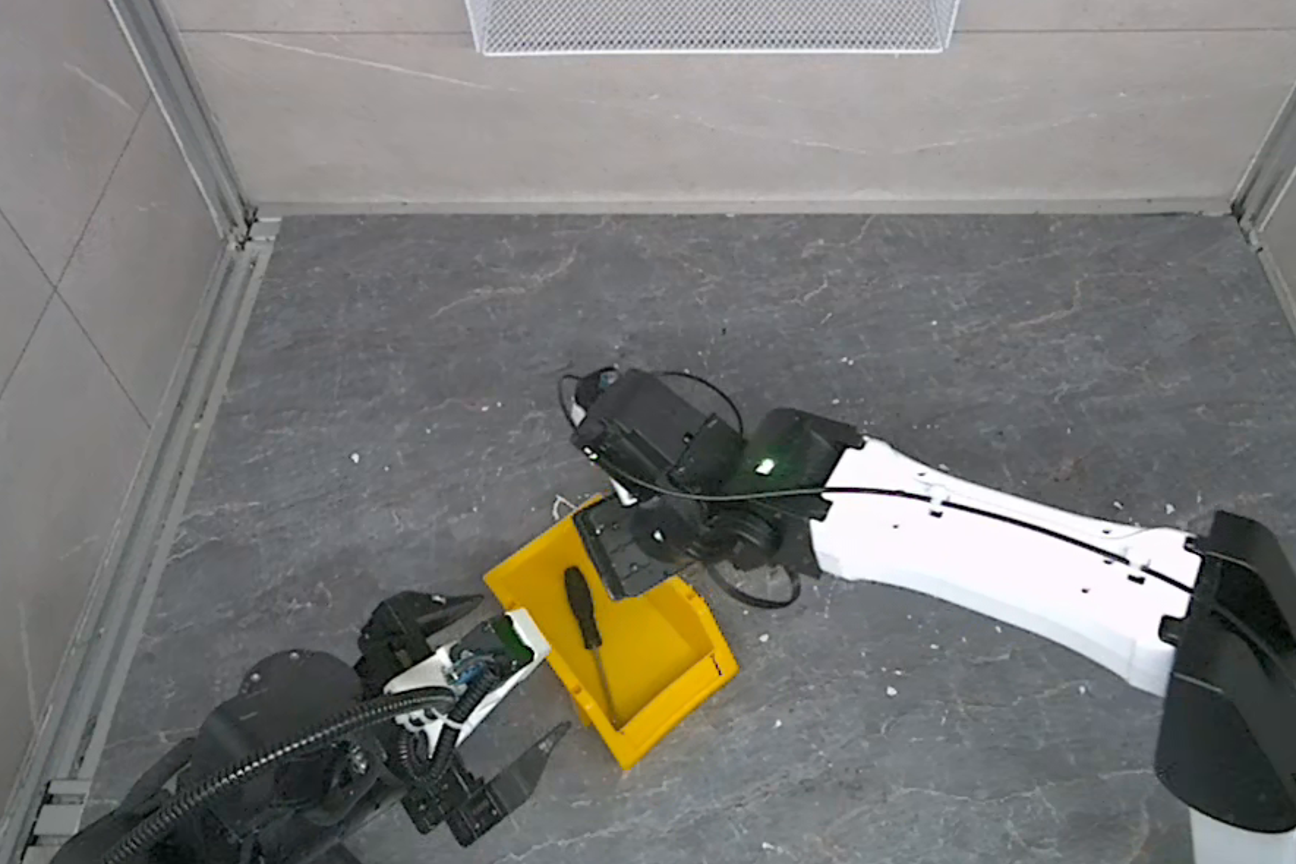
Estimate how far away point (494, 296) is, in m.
1.16
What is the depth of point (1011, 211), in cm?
125.5
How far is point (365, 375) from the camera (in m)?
1.09
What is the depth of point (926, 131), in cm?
119.7
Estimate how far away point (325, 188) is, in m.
1.26
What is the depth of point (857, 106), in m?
1.17
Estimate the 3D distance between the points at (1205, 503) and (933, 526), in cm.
59.2
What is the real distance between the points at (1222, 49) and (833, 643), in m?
0.73
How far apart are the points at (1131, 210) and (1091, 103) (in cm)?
17.0
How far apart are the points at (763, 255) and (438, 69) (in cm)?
40.5
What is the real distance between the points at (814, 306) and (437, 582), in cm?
47.7
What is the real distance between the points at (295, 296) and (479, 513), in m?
0.36
